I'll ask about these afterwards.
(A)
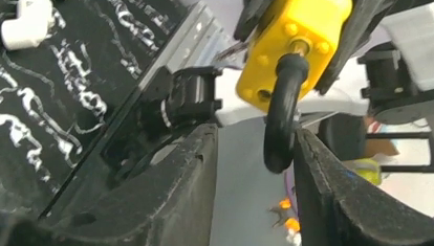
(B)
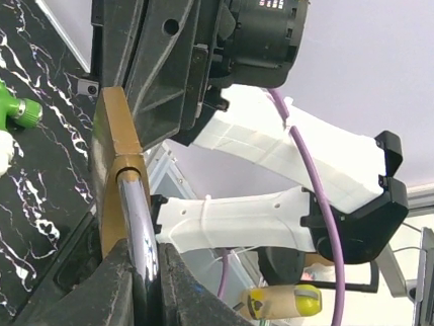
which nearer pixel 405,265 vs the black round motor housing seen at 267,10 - the black round motor housing seen at 267,10
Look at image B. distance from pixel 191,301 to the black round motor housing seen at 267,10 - 26.6 cm
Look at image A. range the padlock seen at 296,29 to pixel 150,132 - 52.1 cm
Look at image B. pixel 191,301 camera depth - 8.8 cm
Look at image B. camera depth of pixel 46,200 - 60.1 cm
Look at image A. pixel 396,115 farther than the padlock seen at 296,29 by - 38.5 cm
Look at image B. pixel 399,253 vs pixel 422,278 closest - pixel 422,278
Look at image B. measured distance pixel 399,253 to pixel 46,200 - 67.4 cm
